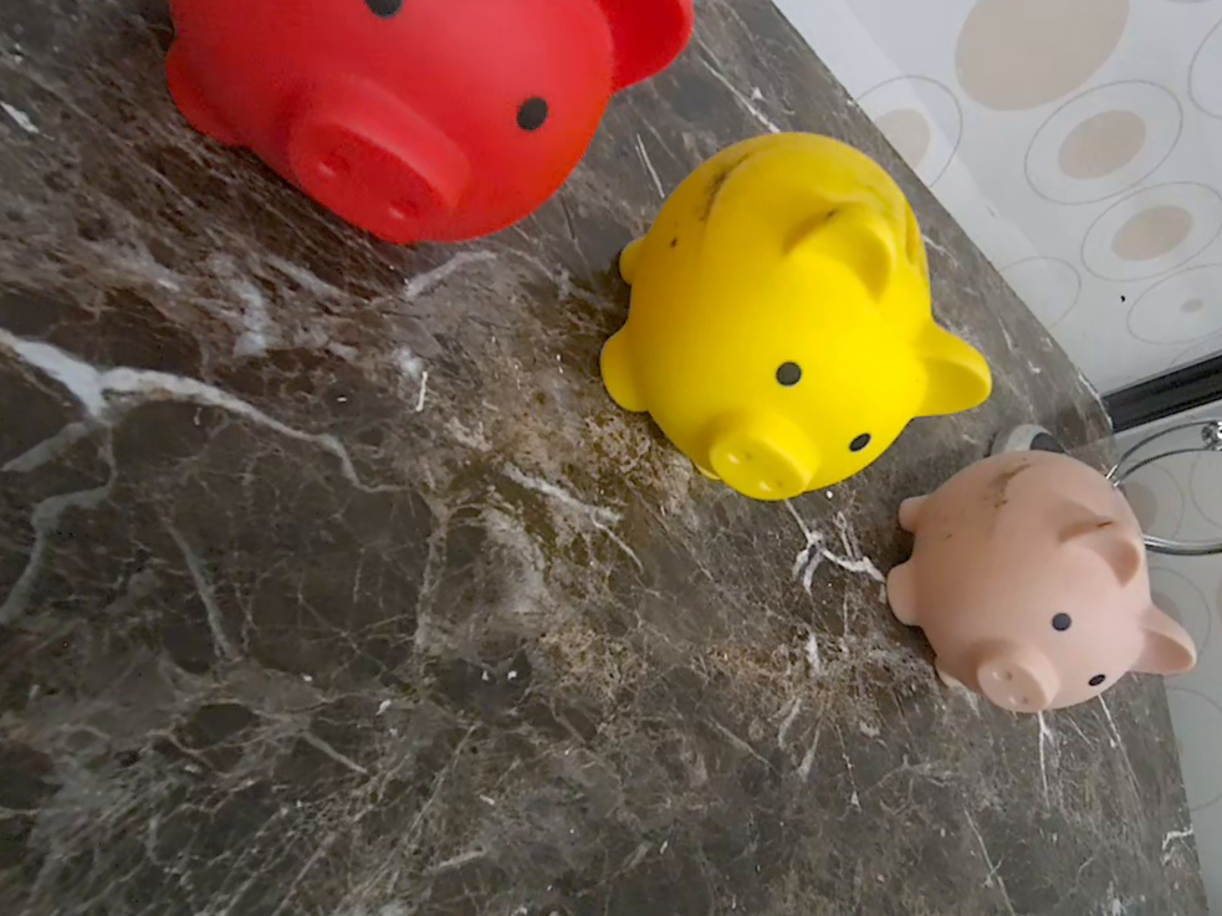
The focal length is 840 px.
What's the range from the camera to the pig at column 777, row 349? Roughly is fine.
approx. 24 cm

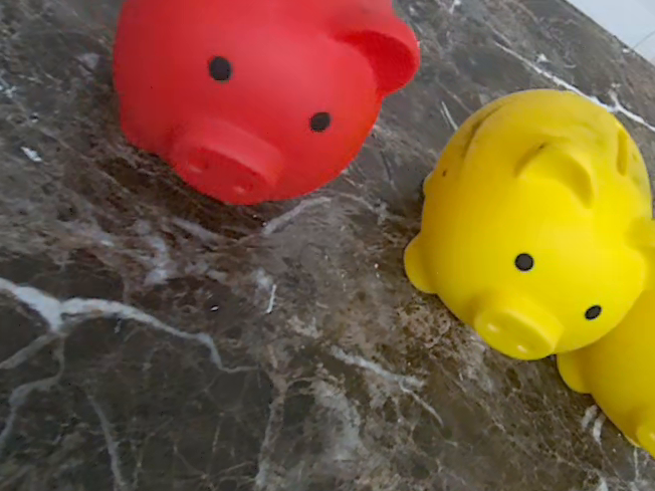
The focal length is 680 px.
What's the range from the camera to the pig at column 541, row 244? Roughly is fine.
approx. 26 cm

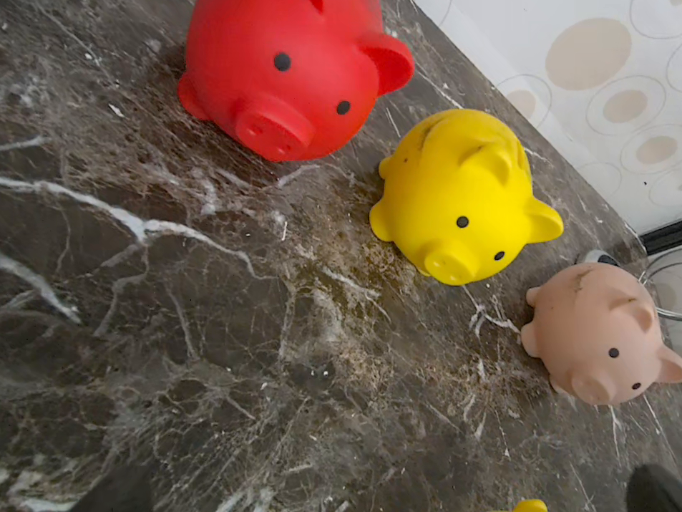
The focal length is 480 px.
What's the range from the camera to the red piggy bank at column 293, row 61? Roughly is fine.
approx. 22 cm

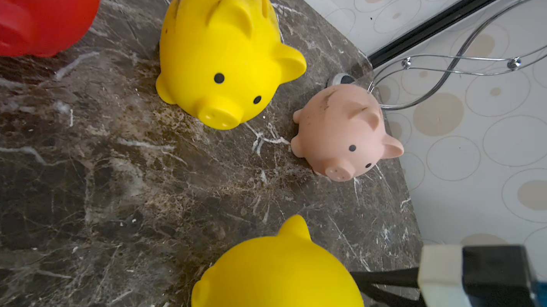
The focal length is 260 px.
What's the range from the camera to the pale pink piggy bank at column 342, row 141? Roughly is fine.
approx. 29 cm

